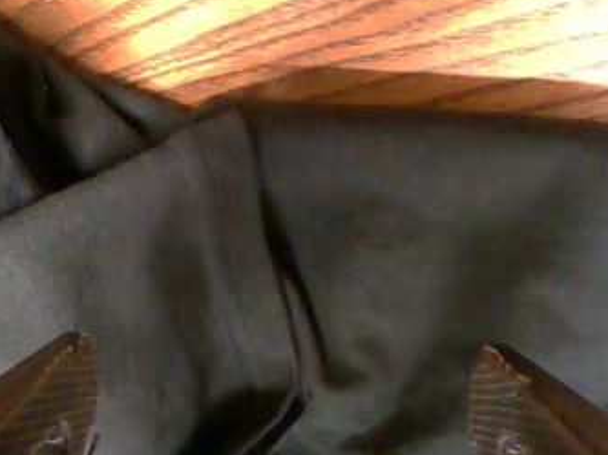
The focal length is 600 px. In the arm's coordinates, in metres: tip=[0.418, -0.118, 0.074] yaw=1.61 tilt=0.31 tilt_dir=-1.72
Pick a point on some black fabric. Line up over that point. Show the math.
Black fabric: at (289, 253)
Going straight down, the gripper lands at: (365, 187)
Offset right in the image ≈ -0.020 m
Offset up in the image ≈ -0.023 m
Image right, in the arm's axes = (cos(yaw), sin(yaw)) = (cos(1.61), sin(1.61)) = (-0.039, 0.999)
Image up, in the arm's axes = (-sin(yaw), cos(yaw)) = (-0.999, -0.039)
Move = offset right × image right + offset up × image up = -0.020 × (-0.039, 0.999) + (-0.023) × (-0.999, -0.039) = (0.024, -0.019) m
Goal = tip + move = (0.418, -0.118) + (0.024, -0.019) = (0.442, -0.137) m
Length of the move = √(0.024² + (-0.019)²) = 0.031 m
Lined up to begin with (within 0.02 m)? 0.031 ≥ 0.02, so no
